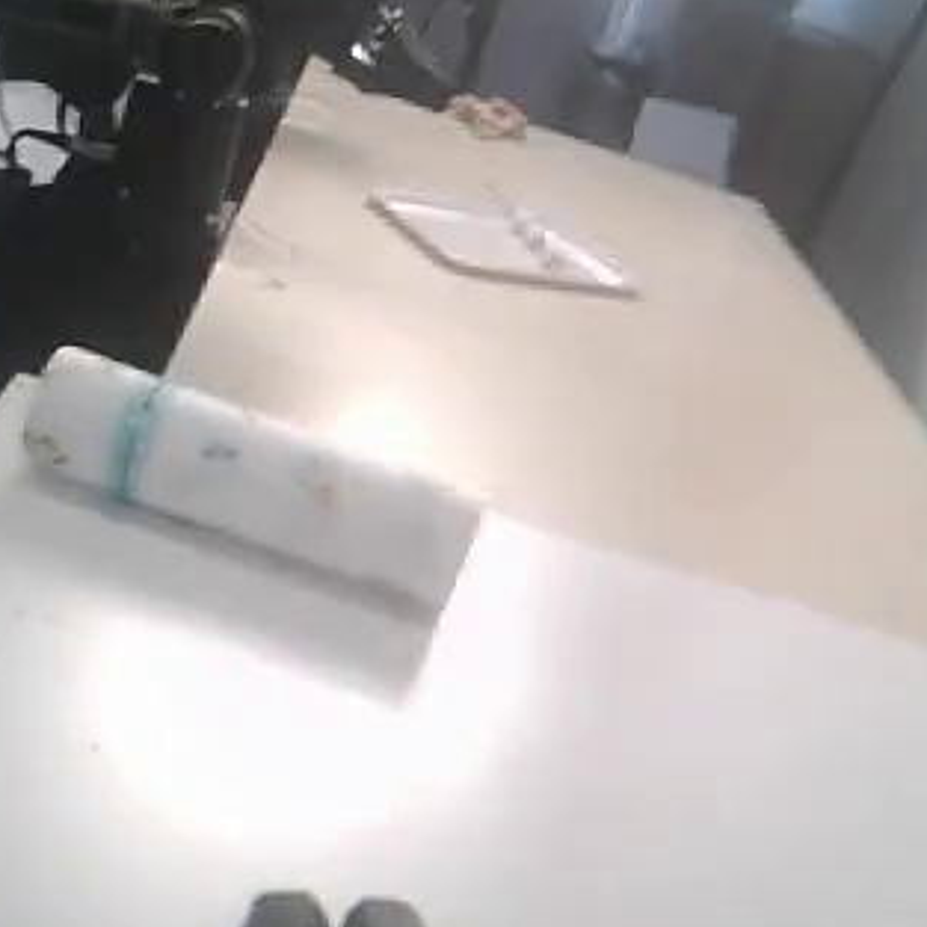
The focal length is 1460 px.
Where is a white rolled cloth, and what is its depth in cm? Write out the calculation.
Location: (256, 475)
Endpoints: (39, 402), (464, 557)
Size in pixels = √((464 - 39)² + (557 - 402)²) = 452 px
Actual size ≈ 23.8 cm
Distance = focal length · actual size / size in pixels = 1460 · 23.8 / 452 = 76.9 cm
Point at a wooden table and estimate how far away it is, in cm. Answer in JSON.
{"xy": [635, 356], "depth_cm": 133.7}
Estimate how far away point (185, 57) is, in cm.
103.8
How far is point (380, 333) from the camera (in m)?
1.162
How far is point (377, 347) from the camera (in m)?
1.139
